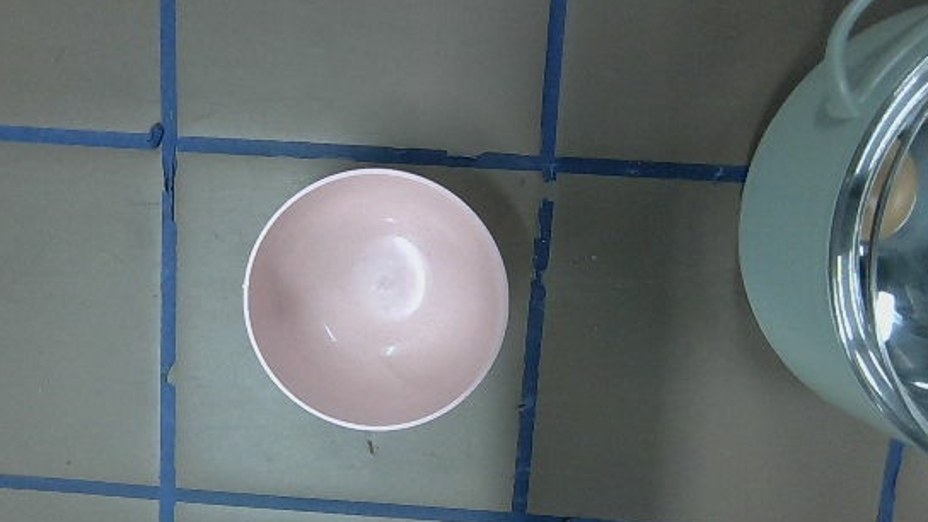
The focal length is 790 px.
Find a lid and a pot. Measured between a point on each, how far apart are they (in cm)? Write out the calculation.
Lid: at (893, 295), depth: about 45.1 cm
Pot: at (846, 190), depth: about 36.6 cm
Difference across the image: about 8.9 cm
Depth difference = 45.1 - 36.6 = 8.5 cm
Straight-line distance = sqrt(difference across the image^2 + depth difference^2) = sqrt(8.9^2 + 8.5^2) = 12.3 cm
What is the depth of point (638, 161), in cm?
48.8
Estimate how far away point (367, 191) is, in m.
0.47
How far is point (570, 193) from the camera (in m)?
0.49
